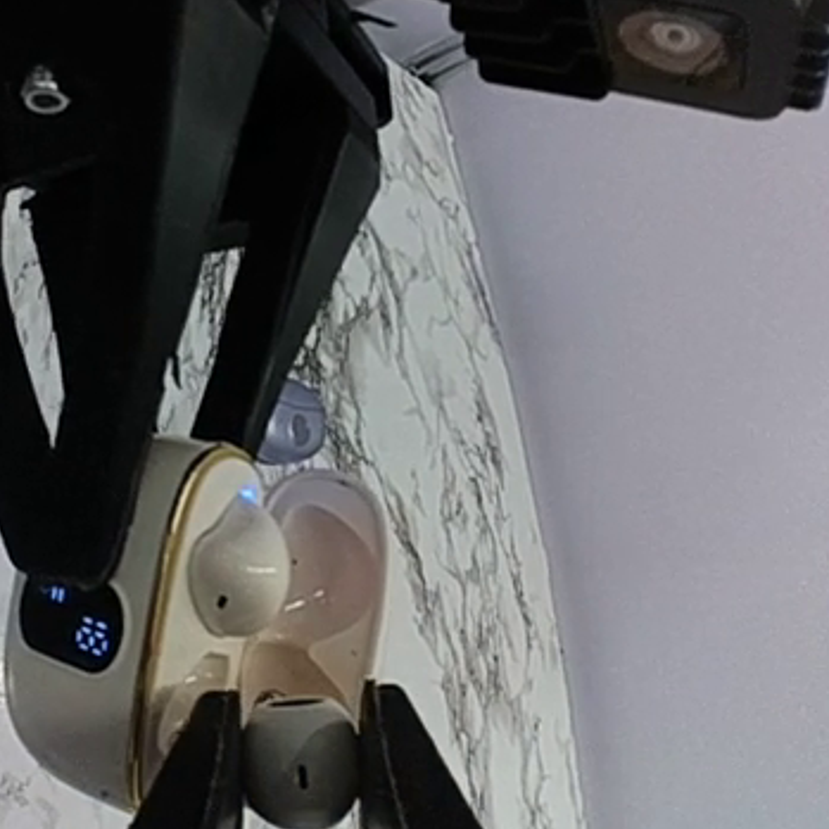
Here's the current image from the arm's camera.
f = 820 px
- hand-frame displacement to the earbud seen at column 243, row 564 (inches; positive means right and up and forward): -0.3, 0.6, 0.5
